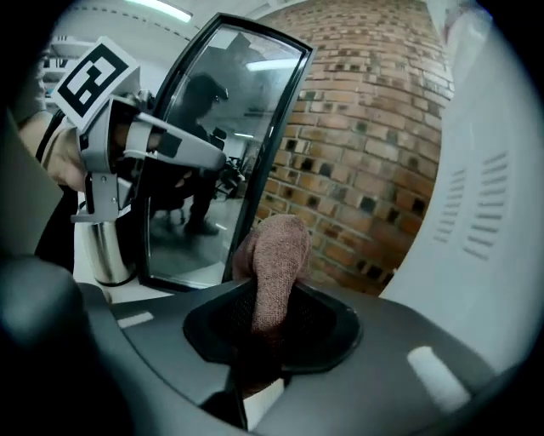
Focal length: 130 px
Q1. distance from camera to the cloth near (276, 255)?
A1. 99 millimetres

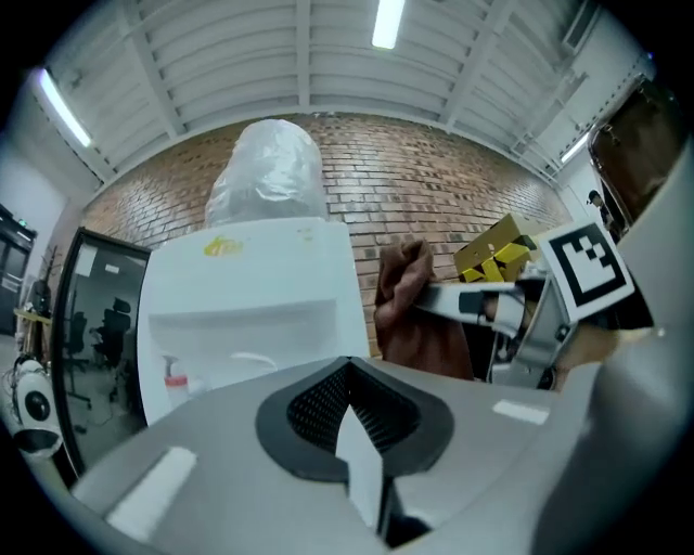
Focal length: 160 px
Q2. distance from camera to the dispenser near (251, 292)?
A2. 150 millimetres

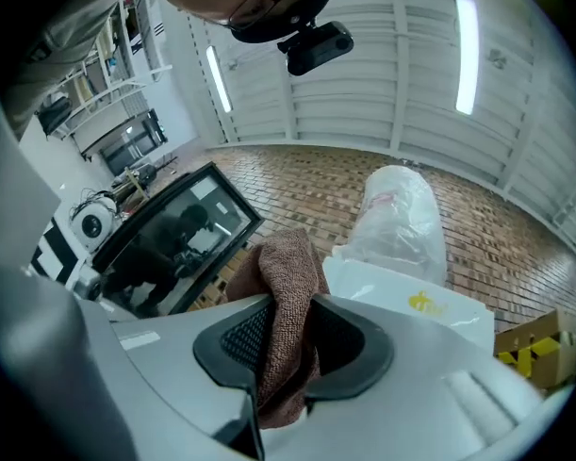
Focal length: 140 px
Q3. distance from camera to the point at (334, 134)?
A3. 1783 millimetres

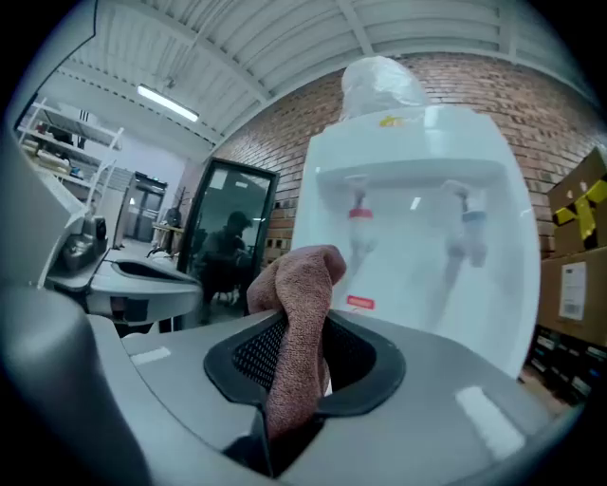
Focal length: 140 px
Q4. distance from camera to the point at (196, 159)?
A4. 2731 millimetres

